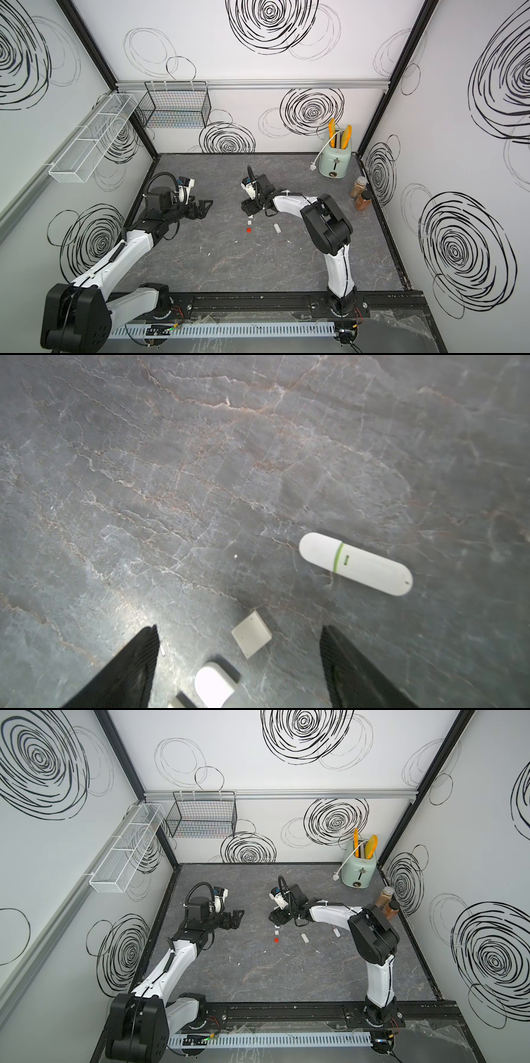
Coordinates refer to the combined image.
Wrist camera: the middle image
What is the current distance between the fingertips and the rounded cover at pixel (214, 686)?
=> Around 5.0 cm, I'd say.
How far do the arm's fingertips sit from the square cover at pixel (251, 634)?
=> 3.2 cm, roughly.
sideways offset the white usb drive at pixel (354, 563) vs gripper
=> That's 6.3 cm right.
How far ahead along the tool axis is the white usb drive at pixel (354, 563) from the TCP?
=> About 3.5 cm.
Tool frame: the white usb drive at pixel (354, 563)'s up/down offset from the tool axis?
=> Around 1.0 cm up, I think.
